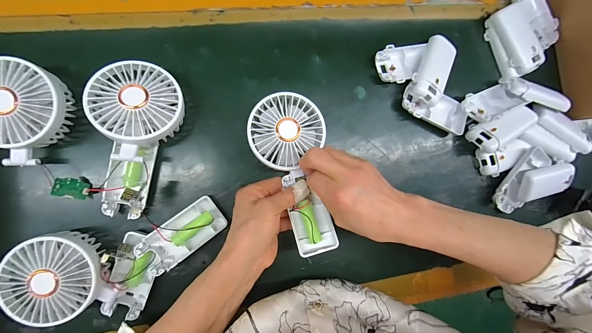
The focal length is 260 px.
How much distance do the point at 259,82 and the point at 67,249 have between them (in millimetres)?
269

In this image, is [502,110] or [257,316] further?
[502,110]

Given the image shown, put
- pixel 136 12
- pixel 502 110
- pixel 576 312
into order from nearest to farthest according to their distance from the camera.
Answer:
pixel 576 312 < pixel 136 12 < pixel 502 110

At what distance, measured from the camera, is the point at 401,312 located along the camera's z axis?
10.70 inches

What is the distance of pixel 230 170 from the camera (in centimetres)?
31.5

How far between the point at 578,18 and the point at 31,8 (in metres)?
0.686

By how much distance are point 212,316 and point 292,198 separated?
13.6 centimetres

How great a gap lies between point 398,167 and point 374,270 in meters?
0.145

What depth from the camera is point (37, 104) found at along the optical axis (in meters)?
0.268

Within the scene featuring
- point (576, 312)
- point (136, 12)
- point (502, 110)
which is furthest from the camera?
point (502, 110)

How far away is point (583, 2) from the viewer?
353 mm

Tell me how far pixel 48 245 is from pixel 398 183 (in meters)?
0.400

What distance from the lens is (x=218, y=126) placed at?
317 millimetres

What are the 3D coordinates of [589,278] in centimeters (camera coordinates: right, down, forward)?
(24.6, 9.4, 22.0)

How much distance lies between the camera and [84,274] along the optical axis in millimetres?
276

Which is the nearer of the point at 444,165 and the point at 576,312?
the point at 576,312

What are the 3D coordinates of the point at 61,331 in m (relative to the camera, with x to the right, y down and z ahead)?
(-0.267, 0.188, 0.299)

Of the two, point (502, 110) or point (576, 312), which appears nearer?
point (576, 312)

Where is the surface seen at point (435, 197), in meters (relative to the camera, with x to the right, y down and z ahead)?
(0.195, 0.043, 0.365)

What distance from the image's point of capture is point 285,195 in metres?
0.274

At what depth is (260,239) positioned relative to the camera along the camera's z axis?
0.251 m

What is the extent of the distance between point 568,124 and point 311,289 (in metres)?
0.425

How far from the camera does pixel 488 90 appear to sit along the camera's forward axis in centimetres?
38.3
